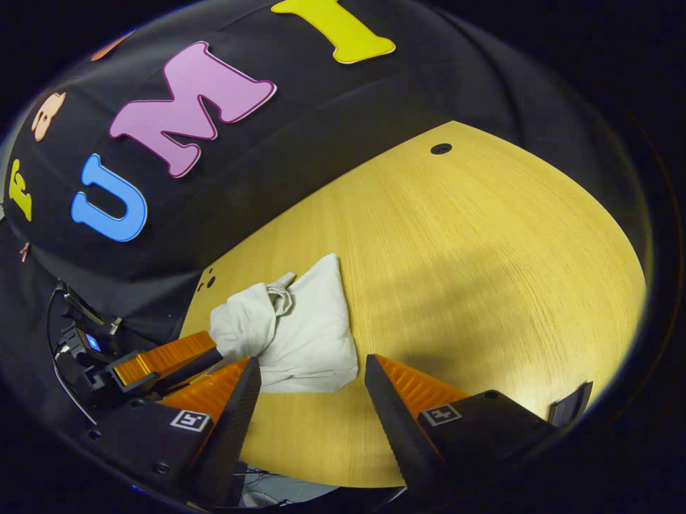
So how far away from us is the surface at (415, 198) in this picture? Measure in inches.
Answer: 16.0 in
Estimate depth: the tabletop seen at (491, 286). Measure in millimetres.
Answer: 232 mm
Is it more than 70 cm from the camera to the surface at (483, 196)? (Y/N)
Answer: N
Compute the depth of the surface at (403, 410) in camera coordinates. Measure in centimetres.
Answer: 8.0 cm
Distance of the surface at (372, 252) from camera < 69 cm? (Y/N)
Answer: Y
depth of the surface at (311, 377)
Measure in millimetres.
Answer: 277 mm
